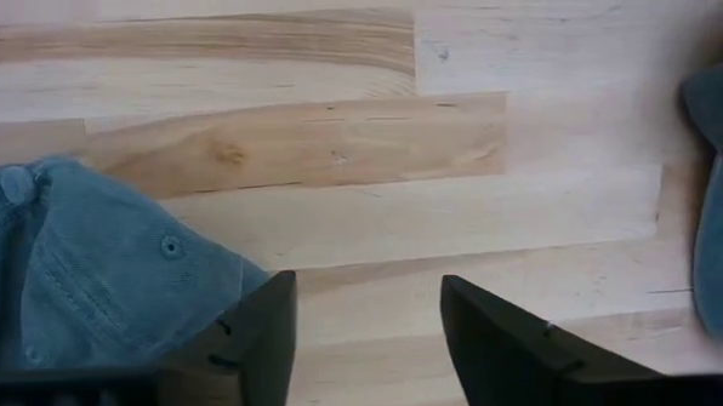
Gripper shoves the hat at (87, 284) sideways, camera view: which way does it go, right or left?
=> left
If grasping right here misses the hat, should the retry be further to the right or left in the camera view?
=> left
